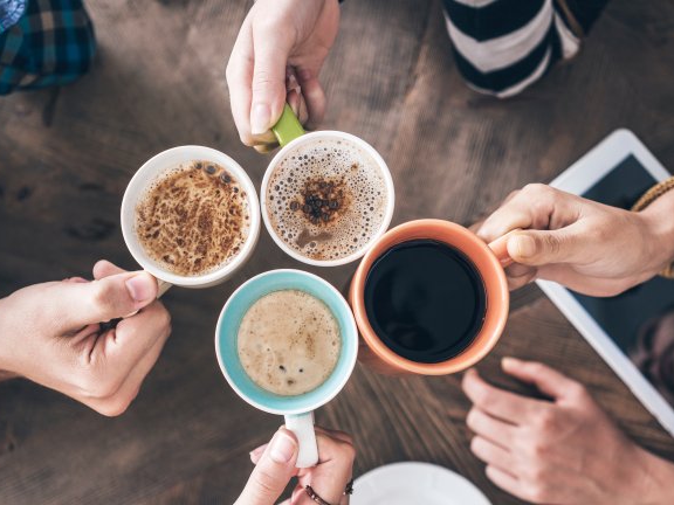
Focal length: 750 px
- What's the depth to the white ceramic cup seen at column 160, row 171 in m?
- roughly 0.449 m
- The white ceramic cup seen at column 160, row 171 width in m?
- roughly 0.083 m
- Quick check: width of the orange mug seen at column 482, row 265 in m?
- roughly 0.087 m
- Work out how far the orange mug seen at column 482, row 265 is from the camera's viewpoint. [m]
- roughly 0.425 m
